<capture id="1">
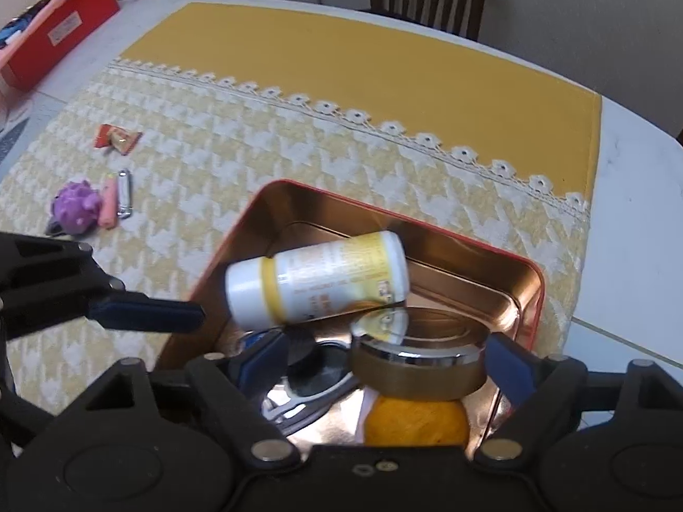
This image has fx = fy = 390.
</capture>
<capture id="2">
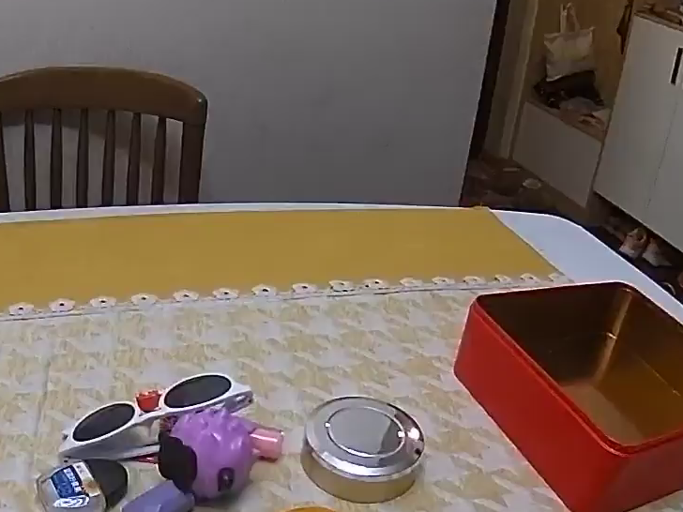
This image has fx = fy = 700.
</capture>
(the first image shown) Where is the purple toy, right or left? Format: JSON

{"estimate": "left"}

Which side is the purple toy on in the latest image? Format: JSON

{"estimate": "left"}

